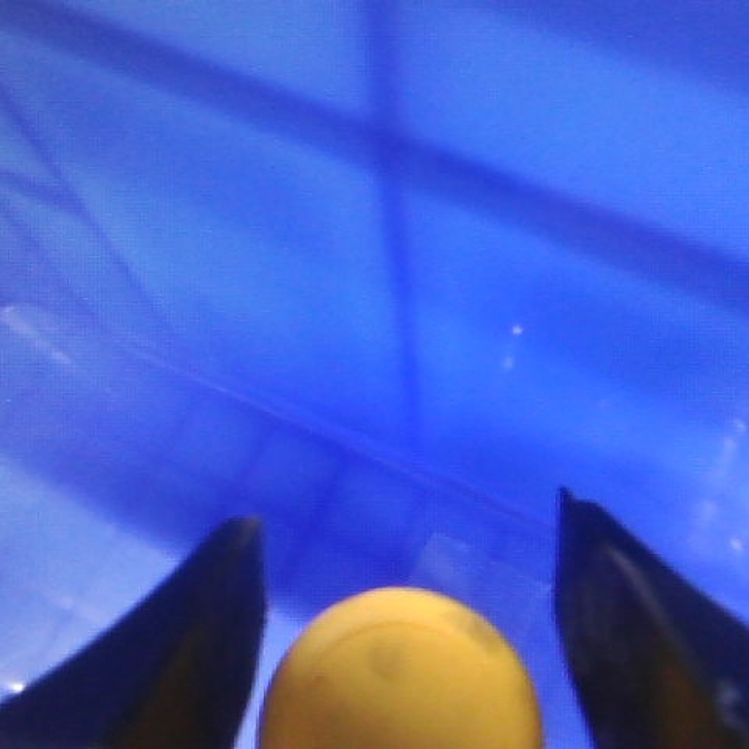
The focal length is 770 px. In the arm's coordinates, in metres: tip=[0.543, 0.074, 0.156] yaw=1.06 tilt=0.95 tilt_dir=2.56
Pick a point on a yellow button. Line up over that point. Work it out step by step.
Yellow button: pixel (397, 667)
Where the gripper would land: (414, 567)
Error right in the picture ≈ -0.003 m
Error up in the picture ≈ -0.015 m
Picture right, in the arm's axes = (cos(yaw), sin(yaw)) = (cos(1.06), sin(1.06)) = (0.489, 0.872)
Picture up, in the arm's axes = (-sin(yaw), cos(yaw)) = (-0.872, 0.489)
Move = error right · picture right + error up · picture up = -0.003 · (0.489, 0.872) + (-0.015) · (-0.872, 0.489) = (0.012, -0.010) m
New position = tip + move = (0.543, 0.074) + (0.012, -0.010) = (0.555, 0.064) m
Distance to move = √(0.012² + (-0.010)²) = 0.016 m
Lined up to begin with (within 0.02 m)? 0.016 < 0.02, so yes
